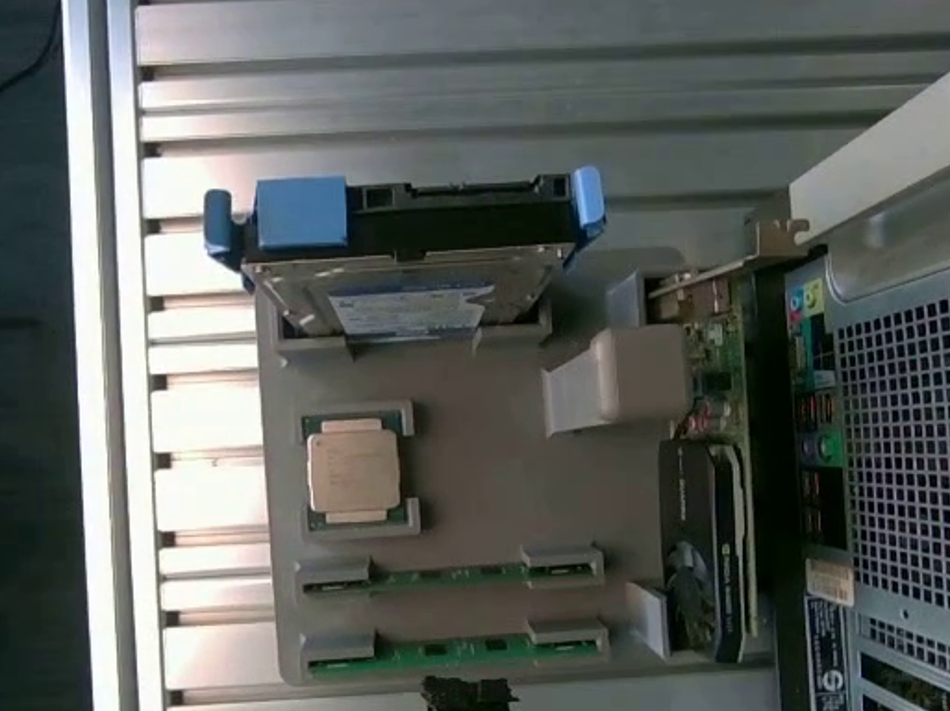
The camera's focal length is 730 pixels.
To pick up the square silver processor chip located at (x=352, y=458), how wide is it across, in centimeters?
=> It's about 4.3cm across.
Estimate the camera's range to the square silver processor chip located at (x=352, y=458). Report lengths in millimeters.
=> It's 348mm away.
